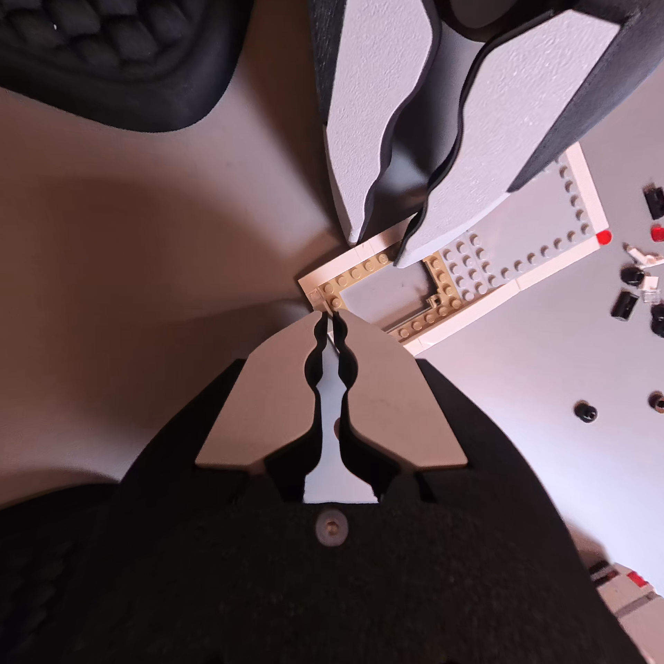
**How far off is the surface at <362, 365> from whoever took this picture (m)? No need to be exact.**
0.09 m

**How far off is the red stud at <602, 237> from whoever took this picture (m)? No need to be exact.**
0.16 m

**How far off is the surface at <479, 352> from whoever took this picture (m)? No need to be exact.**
0.16 m

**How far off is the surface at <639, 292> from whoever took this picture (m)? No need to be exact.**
0.17 m

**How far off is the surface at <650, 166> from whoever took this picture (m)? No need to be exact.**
0.16 m

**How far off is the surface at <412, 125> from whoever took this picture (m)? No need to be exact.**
0.14 m

